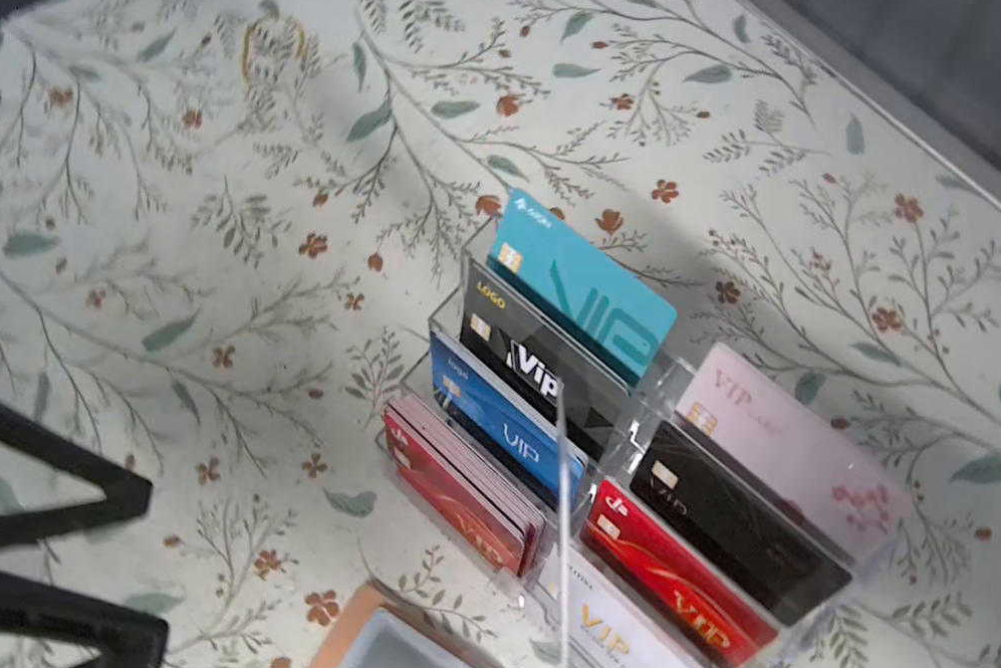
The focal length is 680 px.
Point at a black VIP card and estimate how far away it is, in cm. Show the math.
Pixel: (689, 485)
Edges: (646, 452), (822, 602)
Apparent span = √((822 − 646)² + (602 − 452)²) = 231 px
Physical span ≈ 8.6 cm
Distance = focal length × physical span / apparent span = 680 × 8.6 / 231 = 25.3 cm
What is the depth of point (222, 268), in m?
0.395
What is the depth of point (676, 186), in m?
0.415
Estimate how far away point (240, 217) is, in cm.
40.7
